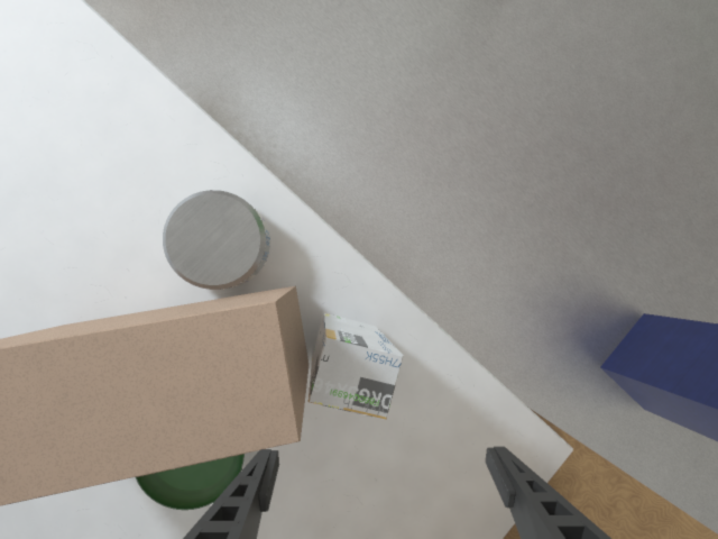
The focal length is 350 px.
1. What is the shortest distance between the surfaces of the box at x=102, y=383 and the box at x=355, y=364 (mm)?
4 mm.
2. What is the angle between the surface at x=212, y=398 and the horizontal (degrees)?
0°.
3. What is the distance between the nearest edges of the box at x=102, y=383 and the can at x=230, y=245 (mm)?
9 mm.
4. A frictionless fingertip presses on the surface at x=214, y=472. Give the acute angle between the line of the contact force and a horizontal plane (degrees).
90°.
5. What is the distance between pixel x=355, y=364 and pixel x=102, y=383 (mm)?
136 mm.
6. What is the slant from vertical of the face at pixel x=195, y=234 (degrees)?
90°.
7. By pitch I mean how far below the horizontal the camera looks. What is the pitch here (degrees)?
84°.
